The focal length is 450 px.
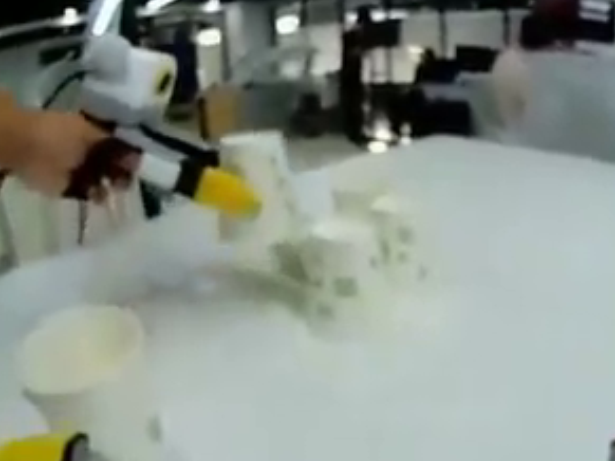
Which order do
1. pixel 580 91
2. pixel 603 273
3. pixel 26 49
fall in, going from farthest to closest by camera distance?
1. pixel 26 49
2. pixel 580 91
3. pixel 603 273

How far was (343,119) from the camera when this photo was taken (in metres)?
5.144

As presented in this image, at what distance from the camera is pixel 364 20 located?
4669 millimetres

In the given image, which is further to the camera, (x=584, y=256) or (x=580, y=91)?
(x=580, y=91)

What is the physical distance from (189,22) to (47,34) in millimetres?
1908

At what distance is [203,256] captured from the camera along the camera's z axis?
52.0cm

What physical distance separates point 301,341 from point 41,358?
0.203m

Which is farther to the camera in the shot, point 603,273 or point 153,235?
point 153,235

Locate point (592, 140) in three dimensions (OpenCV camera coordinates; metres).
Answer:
(0.687, -0.226, 0.914)

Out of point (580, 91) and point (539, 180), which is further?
point (580, 91)

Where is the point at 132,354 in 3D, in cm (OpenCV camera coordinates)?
(-8.0, 5.5, 18.7)

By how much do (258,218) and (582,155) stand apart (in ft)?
3.049

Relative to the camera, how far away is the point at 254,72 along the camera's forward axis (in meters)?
5.273

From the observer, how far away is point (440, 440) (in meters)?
0.235

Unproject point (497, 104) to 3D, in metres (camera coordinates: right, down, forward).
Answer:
(0.955, -0.649, 2.070)

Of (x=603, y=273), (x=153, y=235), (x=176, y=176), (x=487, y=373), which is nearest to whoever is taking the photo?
(x=487, y=373)

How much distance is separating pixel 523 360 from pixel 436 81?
4710mm

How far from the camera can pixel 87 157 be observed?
33.1 cm

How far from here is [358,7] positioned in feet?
16.373

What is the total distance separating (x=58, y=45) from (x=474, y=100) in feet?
16.575

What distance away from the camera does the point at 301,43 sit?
5172mm

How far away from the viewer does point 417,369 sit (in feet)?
0.992

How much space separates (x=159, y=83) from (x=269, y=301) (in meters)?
0.220
